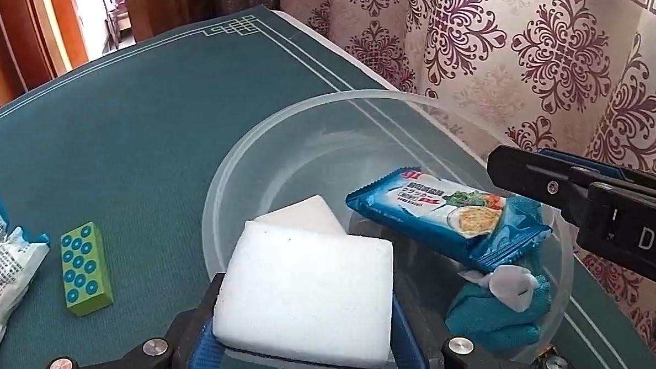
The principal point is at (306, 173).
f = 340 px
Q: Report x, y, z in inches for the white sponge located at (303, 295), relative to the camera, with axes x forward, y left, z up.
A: (3.8, 0.1, -1.2)
